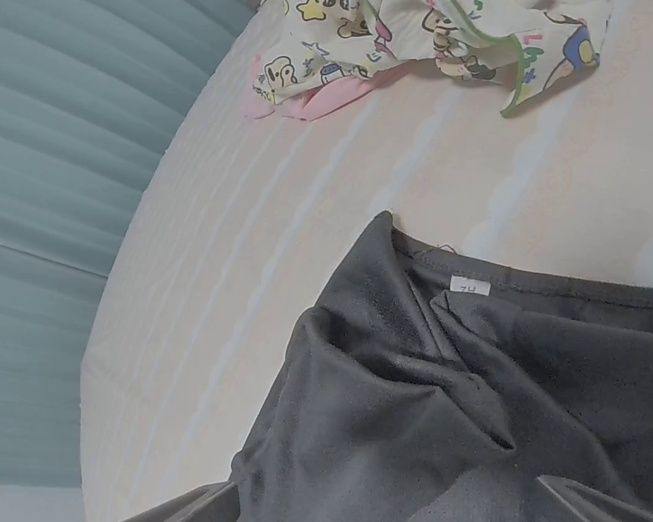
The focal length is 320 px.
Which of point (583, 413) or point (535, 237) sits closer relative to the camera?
point (583, 413)

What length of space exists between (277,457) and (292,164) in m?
0.26

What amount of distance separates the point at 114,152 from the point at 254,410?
1.48m

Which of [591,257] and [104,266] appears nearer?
[591,257]

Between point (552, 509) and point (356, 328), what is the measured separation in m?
0.12

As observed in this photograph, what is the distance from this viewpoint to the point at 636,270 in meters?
0.09

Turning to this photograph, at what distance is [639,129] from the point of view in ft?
0.36

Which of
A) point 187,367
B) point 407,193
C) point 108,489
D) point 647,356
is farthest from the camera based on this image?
point 108,489

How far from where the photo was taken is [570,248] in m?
0.12

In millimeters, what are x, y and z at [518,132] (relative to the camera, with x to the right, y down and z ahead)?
(103, -75, 158)

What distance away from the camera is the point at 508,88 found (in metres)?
0.17

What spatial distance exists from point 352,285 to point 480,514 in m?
0.13

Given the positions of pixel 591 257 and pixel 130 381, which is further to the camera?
pixel 130 381

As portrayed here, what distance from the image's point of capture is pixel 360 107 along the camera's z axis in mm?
277

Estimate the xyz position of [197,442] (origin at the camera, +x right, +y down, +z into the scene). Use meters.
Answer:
(-0.129, 0.166, 0.270)

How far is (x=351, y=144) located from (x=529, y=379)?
0.725 feet

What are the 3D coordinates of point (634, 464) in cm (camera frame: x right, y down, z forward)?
(9.6, 6.0, 5.9)

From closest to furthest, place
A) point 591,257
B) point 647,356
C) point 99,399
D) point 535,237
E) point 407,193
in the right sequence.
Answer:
point 647,356 → point 591,257 → point 535,237 → point 407,193 → point 99,399

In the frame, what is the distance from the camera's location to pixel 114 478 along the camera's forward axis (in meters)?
0.47

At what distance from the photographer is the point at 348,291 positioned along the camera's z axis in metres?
0.18

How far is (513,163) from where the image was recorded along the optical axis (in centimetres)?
15.4

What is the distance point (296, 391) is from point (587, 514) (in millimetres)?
139

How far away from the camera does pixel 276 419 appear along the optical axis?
0.536 feet
